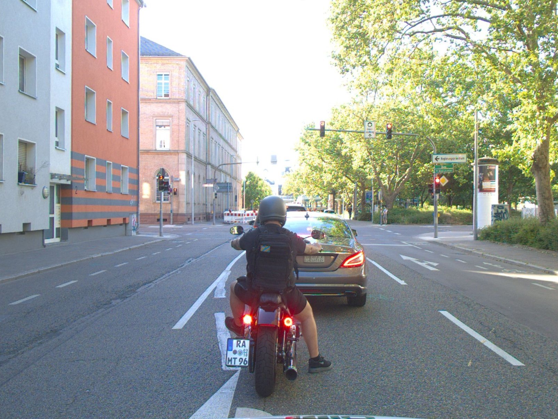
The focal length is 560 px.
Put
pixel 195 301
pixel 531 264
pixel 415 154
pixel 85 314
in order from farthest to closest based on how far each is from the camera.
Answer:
pixel 415 154 → pixel 531 264 → pixel 195 301 → pixel 85 314

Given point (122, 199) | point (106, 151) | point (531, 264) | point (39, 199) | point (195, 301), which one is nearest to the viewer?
point (195, 301)

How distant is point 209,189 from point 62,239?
38788mm

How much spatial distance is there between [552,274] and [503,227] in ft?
33.4

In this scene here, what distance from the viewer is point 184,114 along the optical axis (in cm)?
4839

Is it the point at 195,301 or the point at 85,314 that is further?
the point at 195,301

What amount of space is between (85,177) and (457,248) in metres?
15.6

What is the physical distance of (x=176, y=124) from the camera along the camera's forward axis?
48476 mm

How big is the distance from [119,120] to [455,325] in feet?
77.8

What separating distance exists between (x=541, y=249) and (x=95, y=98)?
18964 mm

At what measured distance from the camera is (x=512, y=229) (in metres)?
22.7

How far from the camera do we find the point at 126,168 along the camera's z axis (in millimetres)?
29772

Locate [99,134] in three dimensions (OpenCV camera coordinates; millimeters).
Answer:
(-7907, -3123, 25079)

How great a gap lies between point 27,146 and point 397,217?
40286 mm

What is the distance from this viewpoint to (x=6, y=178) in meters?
17.0

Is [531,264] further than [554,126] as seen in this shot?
No

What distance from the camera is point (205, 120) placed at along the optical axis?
193 ft

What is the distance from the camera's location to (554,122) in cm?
2187

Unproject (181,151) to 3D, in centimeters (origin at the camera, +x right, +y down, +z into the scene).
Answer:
(-834, -473, 4830)

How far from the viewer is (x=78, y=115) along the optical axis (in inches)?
893

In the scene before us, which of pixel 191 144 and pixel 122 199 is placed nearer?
pixel 122 199

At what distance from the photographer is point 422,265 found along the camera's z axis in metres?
15.5

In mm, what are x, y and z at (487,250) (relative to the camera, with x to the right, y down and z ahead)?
(7688, 1427, 20522)
